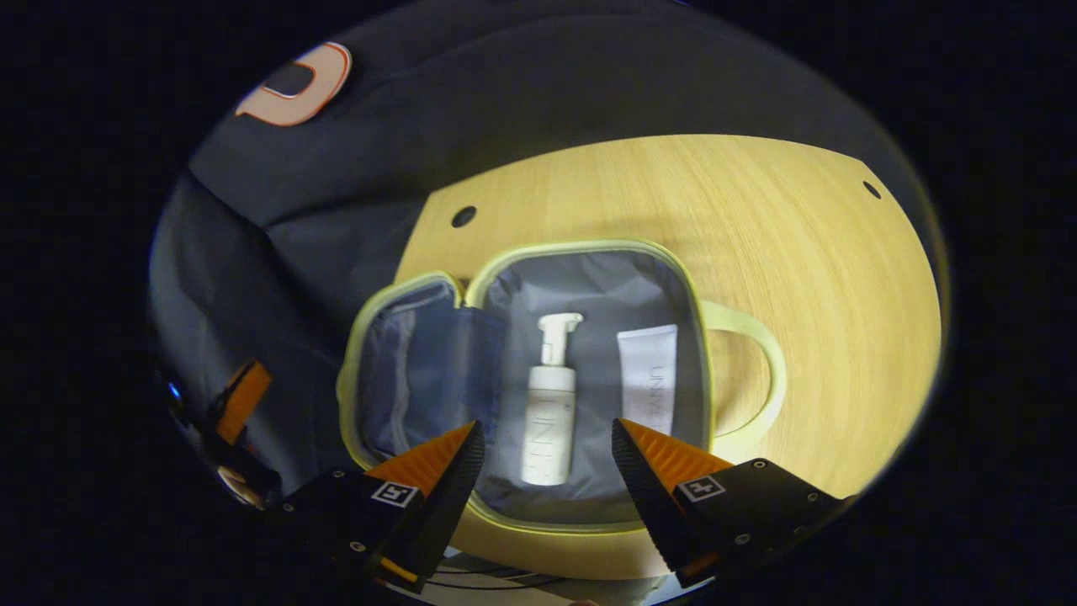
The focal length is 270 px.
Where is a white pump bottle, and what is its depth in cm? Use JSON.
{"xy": [551, 380], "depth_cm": 23.7}
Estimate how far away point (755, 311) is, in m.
0.225
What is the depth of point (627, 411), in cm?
22.2
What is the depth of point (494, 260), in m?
0.286
